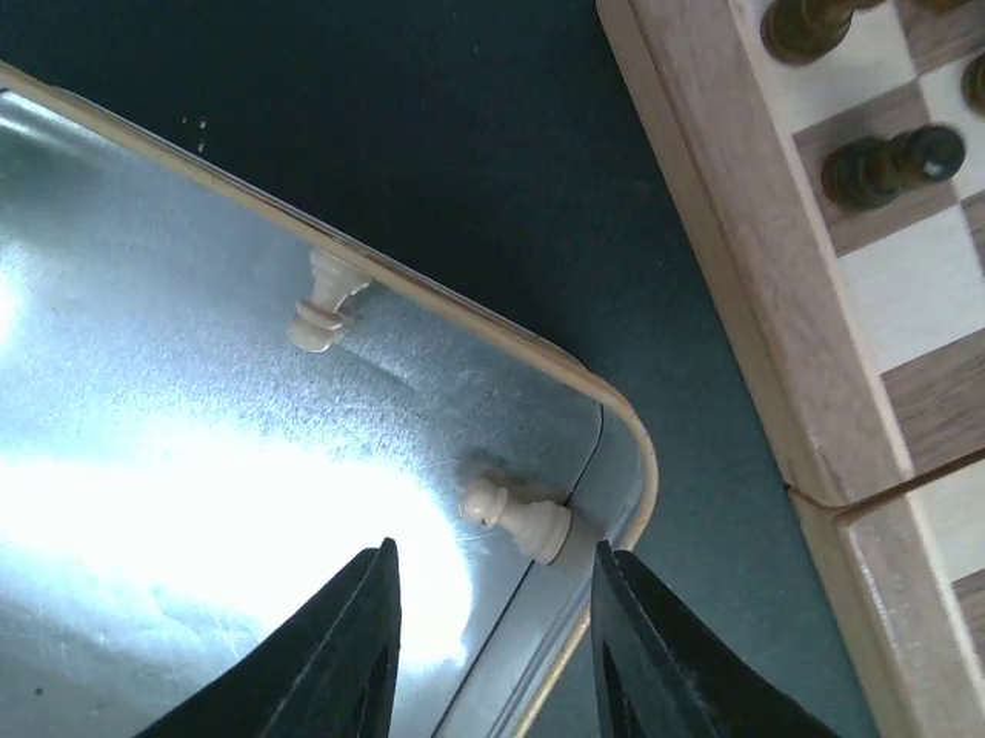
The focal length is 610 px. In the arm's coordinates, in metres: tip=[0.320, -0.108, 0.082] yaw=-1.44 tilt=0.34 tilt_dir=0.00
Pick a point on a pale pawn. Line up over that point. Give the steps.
Pale pawn: pixel (516, 518)
Where the gripper would land: (488, 465)
Gap right in the image ≈ 0.007 m
Gap up in the image ≈ -0.011 m
Image right, in the arm's axes = (cos(yaw), sin(yaw)) = (cos(-1.44), sin(-1.44)) = (0.130, -0.991)
Image up, in the arm's axes = (-sin(yaw), cos(yaw)) = (0.991, 0.130)
Move = gap right · image right + gap up · image up = 0.007 · (0.130, -0.991) + (-0.011) · (0.991, 0.130) = (-0.010, -0.008) m
Target = tip + move = (0.320, -0.108) + (-0.010, -0.008) = (0.310, -0.116) m
Length of the move = √((-0.010)² + (-0.008)²) = 0.013 m
Lined up before the move (within 0.02 m)? 0.013 < 0.02, so yes
